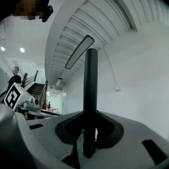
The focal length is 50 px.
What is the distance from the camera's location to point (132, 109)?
0.52 meters

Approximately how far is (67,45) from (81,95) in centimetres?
161.5

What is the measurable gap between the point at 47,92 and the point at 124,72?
18.869 feet

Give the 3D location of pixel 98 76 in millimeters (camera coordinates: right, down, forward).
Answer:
(358, -197, 1205)

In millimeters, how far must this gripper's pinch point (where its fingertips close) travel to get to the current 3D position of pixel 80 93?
1721

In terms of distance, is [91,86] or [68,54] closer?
[91,86]

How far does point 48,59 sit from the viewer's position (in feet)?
4.73

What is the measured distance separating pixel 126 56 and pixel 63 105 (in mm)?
4198

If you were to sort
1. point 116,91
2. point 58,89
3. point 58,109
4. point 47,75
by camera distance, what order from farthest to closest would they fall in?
1. point 58,109
2. point 58,89
3. point 47,75
4. point 116,91

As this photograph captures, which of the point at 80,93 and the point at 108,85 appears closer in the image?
the point at 108,85

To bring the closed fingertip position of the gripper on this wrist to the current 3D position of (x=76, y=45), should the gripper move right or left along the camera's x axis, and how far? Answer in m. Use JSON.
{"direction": "left", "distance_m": 0.258}

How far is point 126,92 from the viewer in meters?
0.65

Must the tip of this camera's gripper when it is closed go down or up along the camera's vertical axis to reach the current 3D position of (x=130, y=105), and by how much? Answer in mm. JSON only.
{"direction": "down", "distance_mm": 288}

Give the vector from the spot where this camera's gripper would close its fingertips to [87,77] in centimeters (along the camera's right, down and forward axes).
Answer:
(-0.1, -6.7, -1.4)

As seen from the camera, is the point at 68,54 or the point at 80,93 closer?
the point at 68,54

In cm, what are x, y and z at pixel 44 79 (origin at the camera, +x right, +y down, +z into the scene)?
(-233.7, -27.7, 253.3)

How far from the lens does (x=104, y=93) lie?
1.00 metres

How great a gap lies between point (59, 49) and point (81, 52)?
75.0cm

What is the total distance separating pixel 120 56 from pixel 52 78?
3.38 metres

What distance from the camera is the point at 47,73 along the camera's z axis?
2220 mm

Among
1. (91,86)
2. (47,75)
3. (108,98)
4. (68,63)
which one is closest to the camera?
(91,86)

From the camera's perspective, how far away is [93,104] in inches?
3.41

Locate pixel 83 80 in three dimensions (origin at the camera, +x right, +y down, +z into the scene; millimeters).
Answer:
(-54, -134, 1762)

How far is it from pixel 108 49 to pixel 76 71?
1611 mm

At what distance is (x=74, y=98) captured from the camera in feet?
6.88

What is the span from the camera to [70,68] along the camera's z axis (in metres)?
1.61

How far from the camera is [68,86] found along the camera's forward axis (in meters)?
2.95
